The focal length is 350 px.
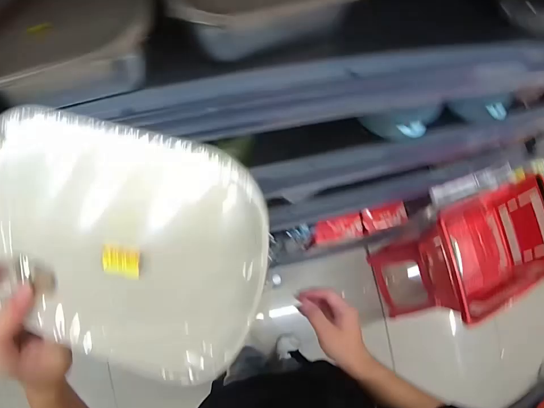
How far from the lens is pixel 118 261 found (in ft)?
0.571

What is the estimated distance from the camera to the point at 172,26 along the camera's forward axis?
263mm

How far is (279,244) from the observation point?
3.517ft

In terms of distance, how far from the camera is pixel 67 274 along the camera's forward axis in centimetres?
17.4

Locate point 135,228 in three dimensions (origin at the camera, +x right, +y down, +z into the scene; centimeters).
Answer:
(-6.9, 1.4, 17.0)

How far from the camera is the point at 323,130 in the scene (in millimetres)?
529

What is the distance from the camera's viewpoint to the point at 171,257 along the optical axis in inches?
6.84

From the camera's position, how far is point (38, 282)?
17.3 centimetres

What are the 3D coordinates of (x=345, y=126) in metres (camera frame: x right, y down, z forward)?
(0.117, -0.119, 0.534)

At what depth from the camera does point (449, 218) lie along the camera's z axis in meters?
1.058

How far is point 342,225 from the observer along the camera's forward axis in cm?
118.0

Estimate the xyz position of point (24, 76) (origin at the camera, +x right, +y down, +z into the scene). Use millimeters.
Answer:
(-203, -99, 221)
